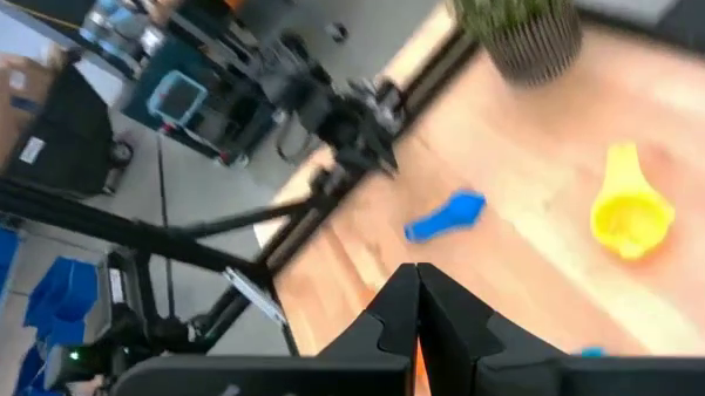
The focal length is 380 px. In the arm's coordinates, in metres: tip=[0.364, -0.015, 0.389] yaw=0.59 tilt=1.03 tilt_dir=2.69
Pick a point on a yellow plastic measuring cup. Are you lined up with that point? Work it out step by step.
Yellow plastic measuring cup: at (631, 217)
Where the gripper would land if it went straight down: (638, 367)
Error right in the picture ≈ 0.037 m
Error up in the picture ≈ 0.152 m
Picture right, in the arm's axes = (cos(yaw), sin(yaw)) = (cos(0.59), sin(0.59)) = (0.831, 0.556)
Picture up, in the arm's axes = (-sin(yaw), cos(yaw)) = (-0.556, 0.831)
Move = error right × picture right + error up × picture up = 0.037 × (0.831, 0.556) + 0.152 × (-0.556, 0.831) = (-0.054, 0.147) m
Goal = tip + move = (0.364, -0.015) + (-0.054, 0.147) = (0.310, 0.132) m
Distance to move = √((-0.054)² + 0.147²) = 0.157 m
Lined up (within 0.02 m)? 0.157 ≥ 0.02, so no
